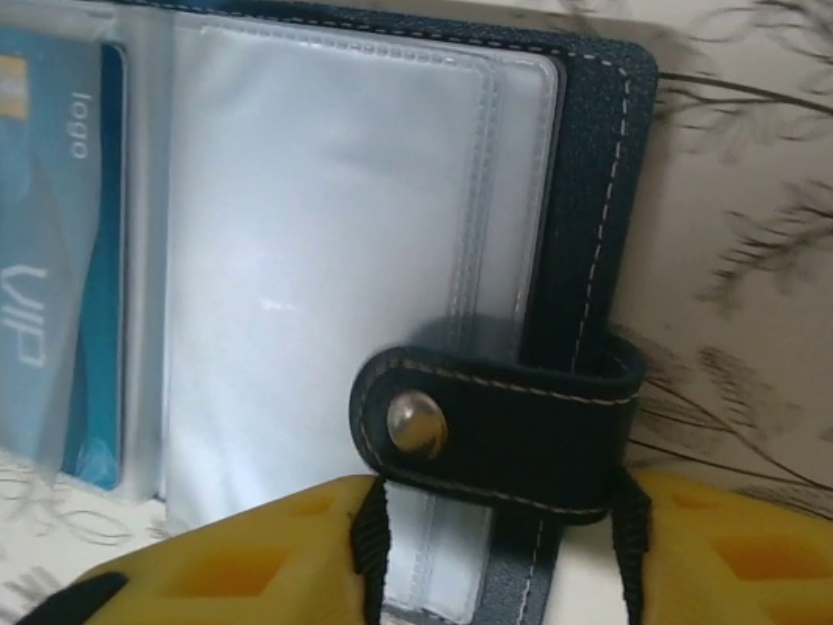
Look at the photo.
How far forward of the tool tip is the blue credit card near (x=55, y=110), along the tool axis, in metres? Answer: 0.043 m.
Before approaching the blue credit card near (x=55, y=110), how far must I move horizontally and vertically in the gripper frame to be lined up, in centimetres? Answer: 8.0 cm to the left; 5.1 cm up.
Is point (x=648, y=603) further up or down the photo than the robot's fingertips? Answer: Down.
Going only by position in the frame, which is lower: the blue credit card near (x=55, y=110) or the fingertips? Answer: The fingertips.
